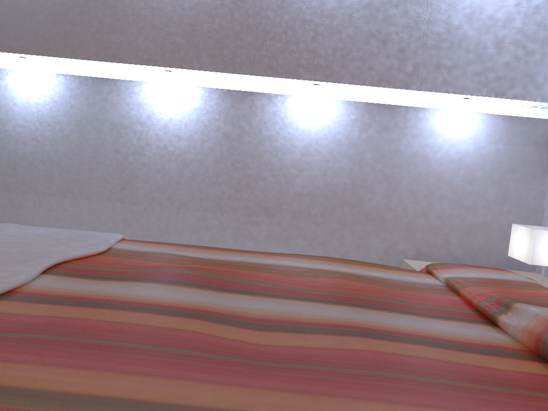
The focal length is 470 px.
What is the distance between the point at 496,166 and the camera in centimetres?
313

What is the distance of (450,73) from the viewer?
9.43 feet

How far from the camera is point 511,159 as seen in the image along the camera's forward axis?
10.2 feet

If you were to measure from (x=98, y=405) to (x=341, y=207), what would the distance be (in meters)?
2.64

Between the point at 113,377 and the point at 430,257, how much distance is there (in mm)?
2790

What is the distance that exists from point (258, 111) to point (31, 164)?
1584 mm

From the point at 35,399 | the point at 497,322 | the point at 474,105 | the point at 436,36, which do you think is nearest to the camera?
the point at 35,399

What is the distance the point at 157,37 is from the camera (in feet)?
9.55

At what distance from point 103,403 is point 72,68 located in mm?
2990

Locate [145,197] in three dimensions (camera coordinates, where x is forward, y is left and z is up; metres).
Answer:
(3.22, 0.87, 0.05)

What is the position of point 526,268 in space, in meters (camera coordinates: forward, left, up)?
(3.18, -1.69, -0.42)

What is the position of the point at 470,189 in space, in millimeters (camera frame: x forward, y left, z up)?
(3147, -1304, 108)

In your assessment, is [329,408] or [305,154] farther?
[305,154]

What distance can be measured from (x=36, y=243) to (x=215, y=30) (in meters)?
1.85

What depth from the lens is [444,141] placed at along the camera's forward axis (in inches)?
123

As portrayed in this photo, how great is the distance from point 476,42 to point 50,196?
2.92 meters

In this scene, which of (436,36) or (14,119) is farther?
(14,119)

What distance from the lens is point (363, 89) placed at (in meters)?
3.03

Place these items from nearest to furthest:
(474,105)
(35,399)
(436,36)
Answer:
1. (35,399)
2. (436,36)
3. (474,105)

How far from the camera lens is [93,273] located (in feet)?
4.35

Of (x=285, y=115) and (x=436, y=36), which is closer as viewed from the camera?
(x=436, y=36)

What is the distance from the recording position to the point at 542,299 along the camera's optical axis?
137 centimetres

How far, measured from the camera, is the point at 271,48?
290 centimetres
